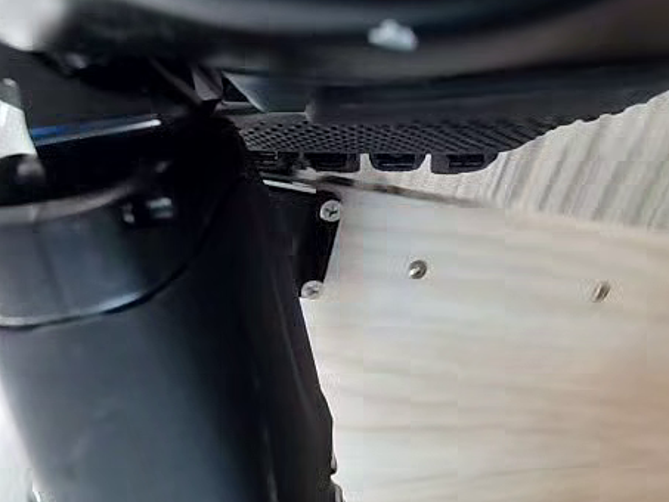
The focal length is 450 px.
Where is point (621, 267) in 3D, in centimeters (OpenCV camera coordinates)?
(13.9, 0.8, 22.0)

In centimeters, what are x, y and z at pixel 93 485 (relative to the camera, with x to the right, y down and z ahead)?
(-3.2, 3.1, 5.7)

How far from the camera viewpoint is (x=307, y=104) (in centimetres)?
6.5

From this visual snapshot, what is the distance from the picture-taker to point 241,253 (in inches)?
2.51

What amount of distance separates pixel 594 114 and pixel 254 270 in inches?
2.14

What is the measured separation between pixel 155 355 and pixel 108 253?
0.046ft

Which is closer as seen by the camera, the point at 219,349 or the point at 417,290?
the point at 219,349

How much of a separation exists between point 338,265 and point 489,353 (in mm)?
94

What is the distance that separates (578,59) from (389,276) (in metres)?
0.15

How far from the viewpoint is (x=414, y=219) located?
0.19m

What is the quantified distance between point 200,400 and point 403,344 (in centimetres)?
16.6

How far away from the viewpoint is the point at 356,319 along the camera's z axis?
20.5cm

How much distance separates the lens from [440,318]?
213 mm

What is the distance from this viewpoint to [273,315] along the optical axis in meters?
0.07

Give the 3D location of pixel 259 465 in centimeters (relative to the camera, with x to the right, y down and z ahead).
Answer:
(-1.1, 3.2, 6.6)

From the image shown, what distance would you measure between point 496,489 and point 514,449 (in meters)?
0.03

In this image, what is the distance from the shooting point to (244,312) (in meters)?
0.06

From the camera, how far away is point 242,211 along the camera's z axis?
65 millimetres

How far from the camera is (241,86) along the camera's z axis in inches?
2.41

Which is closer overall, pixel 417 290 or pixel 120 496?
pixel 120 496

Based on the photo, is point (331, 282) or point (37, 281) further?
point (331, 282)
